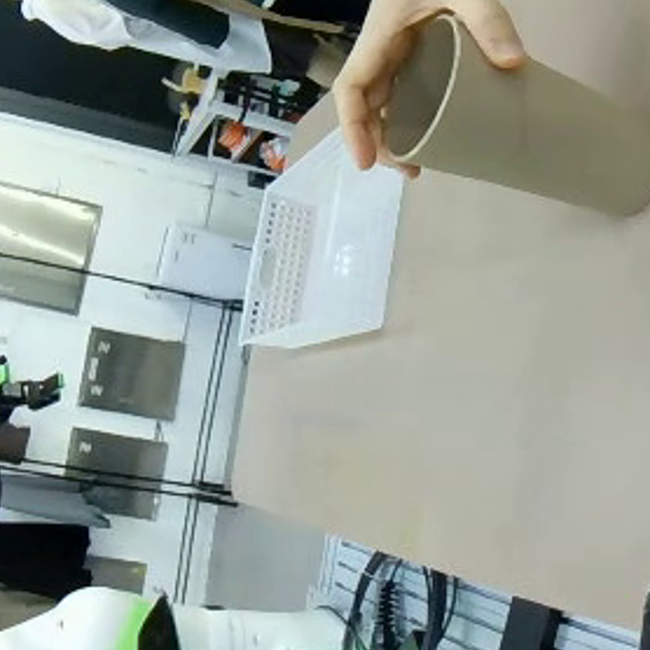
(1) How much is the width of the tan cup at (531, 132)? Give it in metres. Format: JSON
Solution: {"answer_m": 0.070}
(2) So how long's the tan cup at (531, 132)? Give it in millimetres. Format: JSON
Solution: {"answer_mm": 170}
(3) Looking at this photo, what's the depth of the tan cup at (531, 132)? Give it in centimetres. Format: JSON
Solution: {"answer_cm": 44.7}
